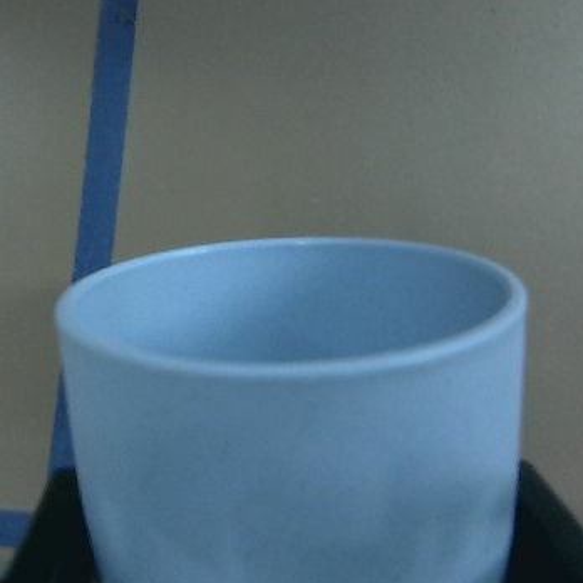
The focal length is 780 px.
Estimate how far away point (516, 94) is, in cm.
22.5
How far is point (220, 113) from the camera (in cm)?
21.3
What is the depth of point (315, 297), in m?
0.18
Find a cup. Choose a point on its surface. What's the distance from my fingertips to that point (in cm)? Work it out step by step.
Where the fingertips would meet: at (289, 496), depth ~ 16.0 cm
Cup: at (297, 406), depth ~ 11.2 cm
Ahead = object depth - fingertip depth = 11.2 - 16.0 = -4.8 cm
Right of the fingertips ~ -0.2 cm
Down from the fingertips ~ -3.0 cm
Distance = sqrt(ahead**2 + right**2 + down**2) = sqrt((-4.8)**2 + (-0.2)**2 + (-3.0)**2) = 5.7 cm
